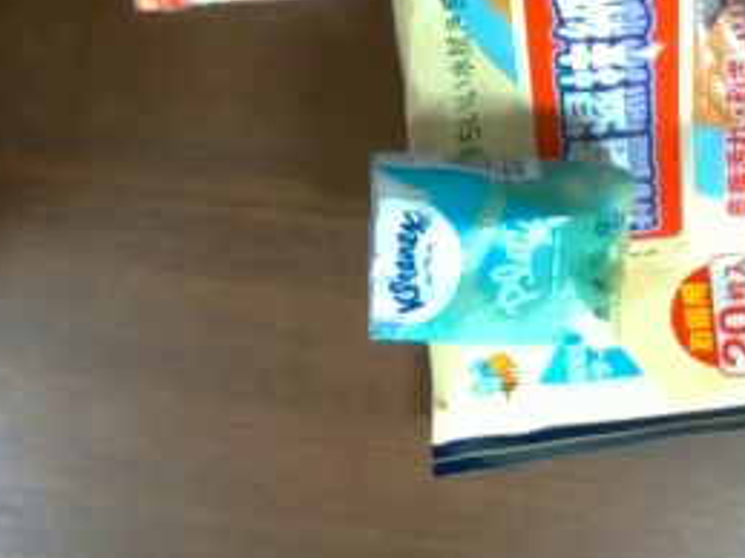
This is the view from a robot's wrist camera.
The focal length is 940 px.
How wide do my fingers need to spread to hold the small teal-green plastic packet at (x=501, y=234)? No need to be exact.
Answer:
Somewhere near 5 centimeters.
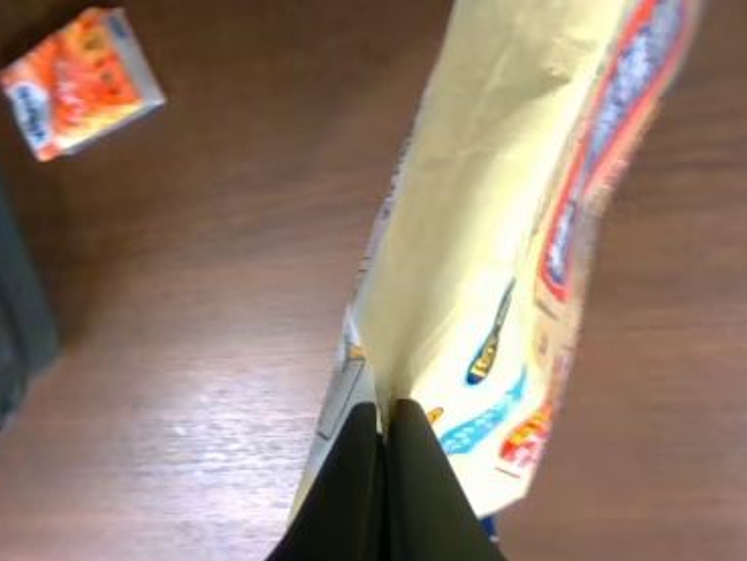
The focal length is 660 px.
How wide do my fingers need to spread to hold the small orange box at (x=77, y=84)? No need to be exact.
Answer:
Somewhere near 5 centimeters.
